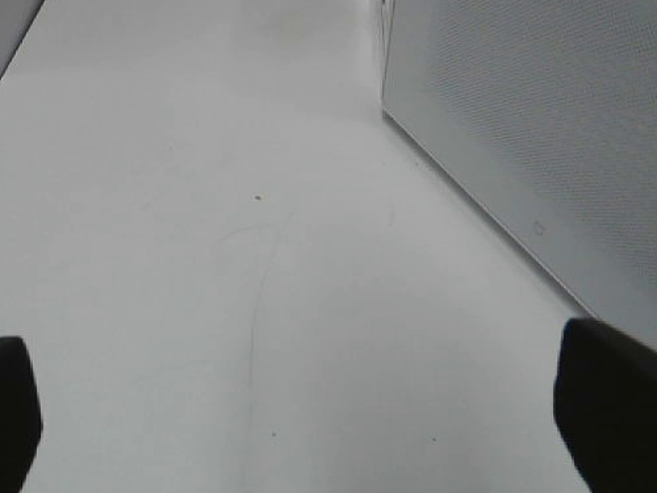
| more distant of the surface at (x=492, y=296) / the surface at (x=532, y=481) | the surface at (x=492, y=296) |
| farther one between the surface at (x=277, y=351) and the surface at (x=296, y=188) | the surface at (x=296, y=188) |
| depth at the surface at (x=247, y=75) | 588 millimeters |
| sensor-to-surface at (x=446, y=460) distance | 373 millimeters |
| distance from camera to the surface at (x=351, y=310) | 433 millimeters |
